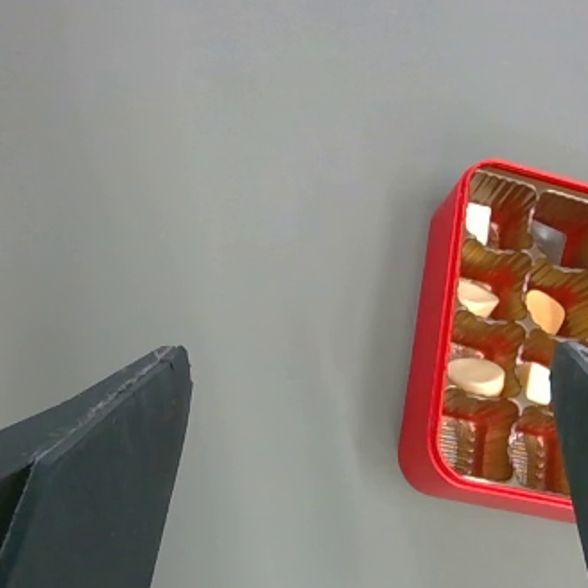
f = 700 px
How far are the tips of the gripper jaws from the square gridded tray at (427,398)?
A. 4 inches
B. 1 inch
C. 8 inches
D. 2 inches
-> C.
